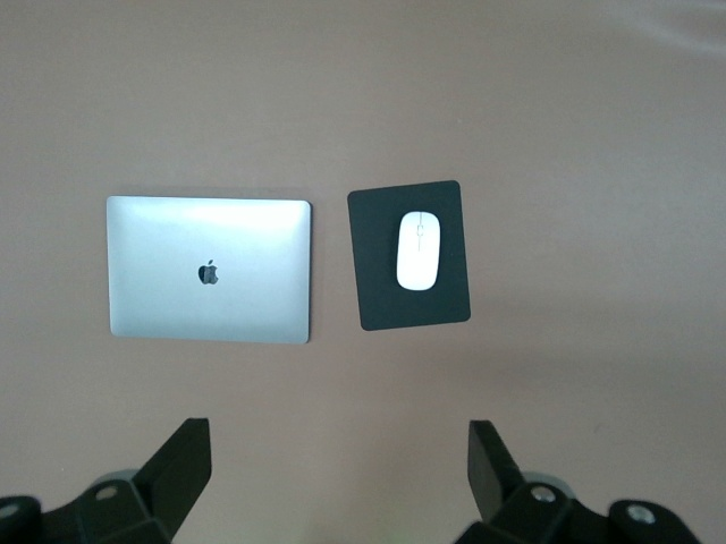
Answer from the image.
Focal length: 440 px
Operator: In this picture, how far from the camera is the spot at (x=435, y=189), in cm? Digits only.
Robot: 63.9
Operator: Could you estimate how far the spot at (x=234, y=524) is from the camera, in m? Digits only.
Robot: 0.697
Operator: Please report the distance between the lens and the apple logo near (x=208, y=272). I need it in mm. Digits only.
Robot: 650
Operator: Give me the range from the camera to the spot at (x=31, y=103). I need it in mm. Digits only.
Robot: 642
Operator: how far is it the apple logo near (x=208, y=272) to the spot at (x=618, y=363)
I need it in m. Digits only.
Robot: 0.630
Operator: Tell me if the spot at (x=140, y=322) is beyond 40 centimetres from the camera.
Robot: Yep.
